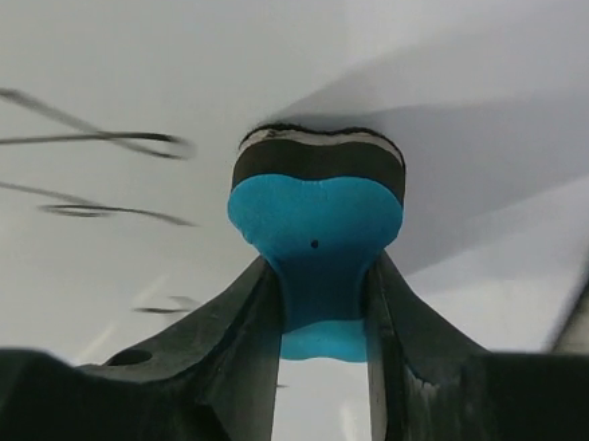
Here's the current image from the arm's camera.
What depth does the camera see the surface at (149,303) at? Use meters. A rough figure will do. The surface at (149,303) sits about 0.17m away.
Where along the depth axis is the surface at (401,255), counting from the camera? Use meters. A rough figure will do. I'd say 0.16m.
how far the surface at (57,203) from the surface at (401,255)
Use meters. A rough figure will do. They're about 0.10m apart.
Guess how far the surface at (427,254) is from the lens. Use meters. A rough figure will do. It's roughly 0.16m from the lens.
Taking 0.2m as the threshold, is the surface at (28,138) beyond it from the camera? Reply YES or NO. NO.
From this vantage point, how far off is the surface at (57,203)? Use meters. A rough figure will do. Maybe 0.15m.
